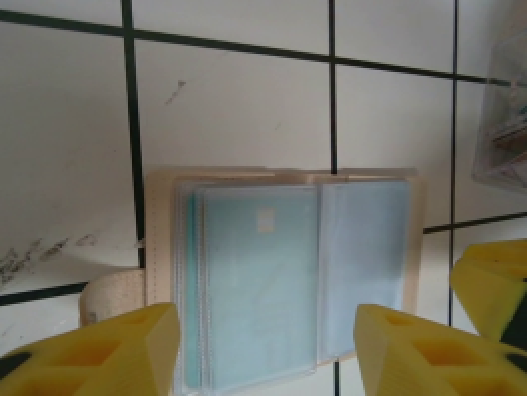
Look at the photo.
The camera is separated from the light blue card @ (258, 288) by 154 millimetres.
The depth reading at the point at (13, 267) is 118 millimetres.
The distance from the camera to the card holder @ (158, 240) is 136 millimetres.
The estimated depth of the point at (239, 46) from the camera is 148 millimetres.
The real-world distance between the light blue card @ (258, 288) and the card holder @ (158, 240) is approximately 52 millimetres.
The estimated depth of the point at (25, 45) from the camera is 114 millimetres.
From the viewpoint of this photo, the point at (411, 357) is 63 millimetres away.
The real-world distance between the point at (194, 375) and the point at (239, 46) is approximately 150 millimetres.
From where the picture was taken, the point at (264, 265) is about 155 millimetres away.
